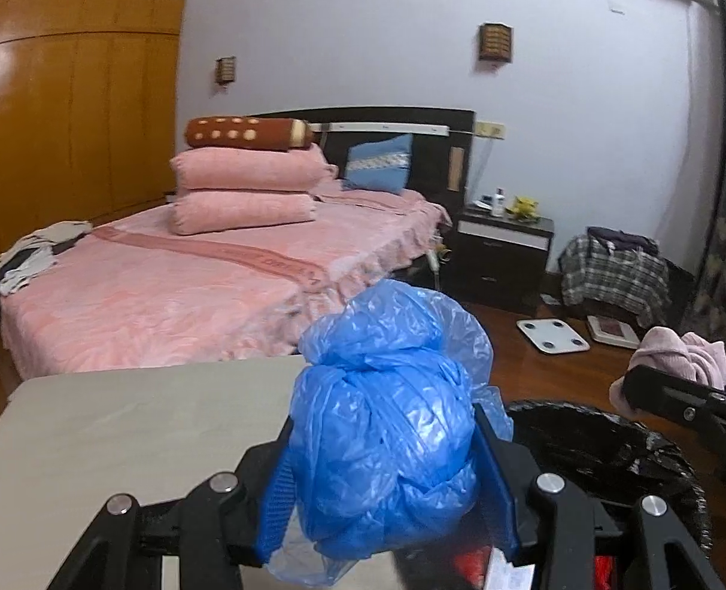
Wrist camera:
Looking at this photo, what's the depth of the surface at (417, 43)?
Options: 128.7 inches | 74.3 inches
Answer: 74.3 inches
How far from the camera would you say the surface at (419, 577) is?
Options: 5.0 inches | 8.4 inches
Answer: 8.4 inches
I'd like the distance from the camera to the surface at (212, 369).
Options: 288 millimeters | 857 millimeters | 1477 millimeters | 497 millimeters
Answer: 497 millimeters
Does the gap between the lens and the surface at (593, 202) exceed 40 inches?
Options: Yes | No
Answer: Yes
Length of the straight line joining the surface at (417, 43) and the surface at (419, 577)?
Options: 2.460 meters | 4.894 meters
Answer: 2.460 meters
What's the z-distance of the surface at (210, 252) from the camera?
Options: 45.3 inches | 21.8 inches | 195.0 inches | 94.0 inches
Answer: 45.3 inches
